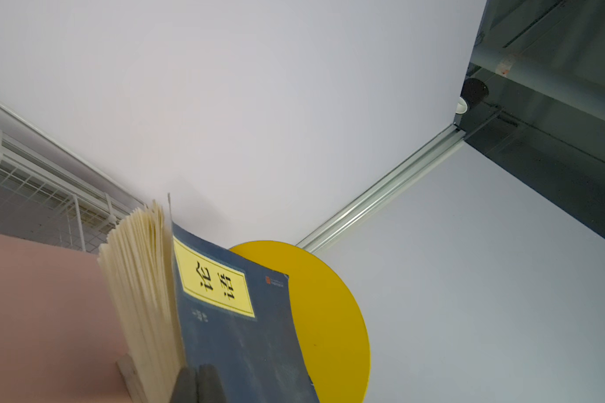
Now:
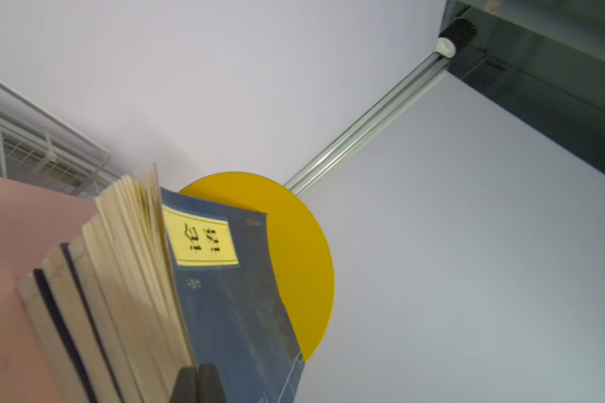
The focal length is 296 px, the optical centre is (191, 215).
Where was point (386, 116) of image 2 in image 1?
[406, 180]
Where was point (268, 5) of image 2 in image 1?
[305, 93]
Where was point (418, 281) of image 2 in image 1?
[440, 344]
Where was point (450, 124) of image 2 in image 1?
[469, 192]
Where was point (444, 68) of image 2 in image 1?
[462, 138]
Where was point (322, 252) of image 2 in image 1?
[357, 326]
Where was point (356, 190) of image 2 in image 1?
[377, 248]
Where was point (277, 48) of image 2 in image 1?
[310, 125]
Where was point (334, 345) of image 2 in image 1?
out of view
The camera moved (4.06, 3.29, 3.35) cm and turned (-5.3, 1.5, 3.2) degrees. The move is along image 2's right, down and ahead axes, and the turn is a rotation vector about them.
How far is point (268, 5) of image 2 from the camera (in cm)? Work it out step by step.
Match in image 1: (305, 93)
Lens distortion: small, but non-square pixels can throw off triangulation
Depth ≈ 33.0 cm
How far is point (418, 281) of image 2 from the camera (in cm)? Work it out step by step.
Match in image 1: (440, 344)
Lens distortion: small, but non-square pixels can throw off triangulation
Depth ≈ 52.4 cm
